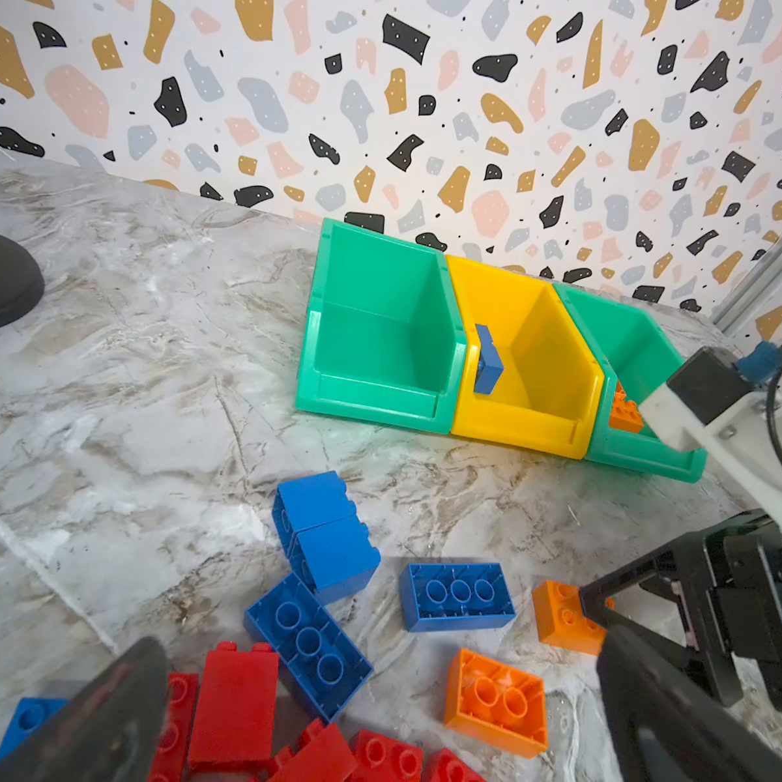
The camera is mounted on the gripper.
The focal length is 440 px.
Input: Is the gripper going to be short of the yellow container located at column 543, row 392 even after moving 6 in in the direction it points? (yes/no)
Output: yes
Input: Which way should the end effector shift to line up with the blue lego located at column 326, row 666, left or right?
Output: left
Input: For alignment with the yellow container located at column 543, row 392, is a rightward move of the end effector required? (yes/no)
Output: yes
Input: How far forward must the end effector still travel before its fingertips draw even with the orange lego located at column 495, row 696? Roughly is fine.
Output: 3 in
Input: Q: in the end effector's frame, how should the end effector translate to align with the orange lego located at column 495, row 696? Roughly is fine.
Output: right by 2 in, down by 5 in
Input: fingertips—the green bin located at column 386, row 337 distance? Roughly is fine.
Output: 14 in
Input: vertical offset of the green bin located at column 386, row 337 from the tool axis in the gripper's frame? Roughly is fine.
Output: down by 2 in
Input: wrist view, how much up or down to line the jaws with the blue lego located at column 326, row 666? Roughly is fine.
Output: down by 5 in
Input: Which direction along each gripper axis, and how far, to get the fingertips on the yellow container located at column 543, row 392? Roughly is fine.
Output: right by 6 in, down by 4 in, forward by 13 in
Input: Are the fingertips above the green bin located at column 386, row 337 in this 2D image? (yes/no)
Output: no
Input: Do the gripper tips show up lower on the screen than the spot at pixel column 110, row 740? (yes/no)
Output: no
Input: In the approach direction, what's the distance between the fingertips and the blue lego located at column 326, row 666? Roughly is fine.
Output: 3 in
